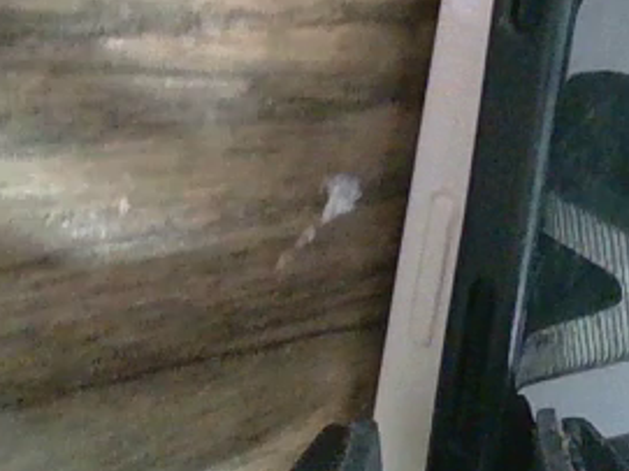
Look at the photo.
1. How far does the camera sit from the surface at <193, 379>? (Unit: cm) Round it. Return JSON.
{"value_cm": 10}
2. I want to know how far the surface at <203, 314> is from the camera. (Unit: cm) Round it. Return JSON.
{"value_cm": 9}
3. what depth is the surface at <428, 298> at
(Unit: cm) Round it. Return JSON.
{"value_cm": 10}
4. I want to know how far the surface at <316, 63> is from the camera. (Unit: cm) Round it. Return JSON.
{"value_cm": 9}
